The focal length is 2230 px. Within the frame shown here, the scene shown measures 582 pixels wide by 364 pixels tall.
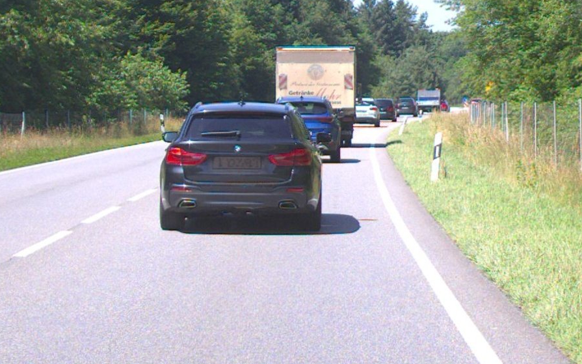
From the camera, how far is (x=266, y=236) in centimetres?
2459

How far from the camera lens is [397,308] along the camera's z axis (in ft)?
53.4

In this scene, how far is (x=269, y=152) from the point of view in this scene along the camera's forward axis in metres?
24.3

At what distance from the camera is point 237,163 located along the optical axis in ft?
80.1

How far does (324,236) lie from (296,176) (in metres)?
0.78

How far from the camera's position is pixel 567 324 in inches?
585

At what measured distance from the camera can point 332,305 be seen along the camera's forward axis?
54.3 ft

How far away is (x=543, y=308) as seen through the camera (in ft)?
53.1

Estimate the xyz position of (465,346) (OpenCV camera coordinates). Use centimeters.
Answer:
(107, 100, 1369)

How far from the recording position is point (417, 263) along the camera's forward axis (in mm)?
20505

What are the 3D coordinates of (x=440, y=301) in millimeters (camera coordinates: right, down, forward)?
(1126, 894, 16773)

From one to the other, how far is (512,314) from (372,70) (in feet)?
181

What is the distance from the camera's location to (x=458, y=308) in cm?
1620

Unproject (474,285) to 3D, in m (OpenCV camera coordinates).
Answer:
(1.51, 0.84, 18.30)

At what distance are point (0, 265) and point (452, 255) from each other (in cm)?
447

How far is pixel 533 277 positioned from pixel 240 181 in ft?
22.4

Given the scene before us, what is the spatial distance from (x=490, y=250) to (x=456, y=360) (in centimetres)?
879
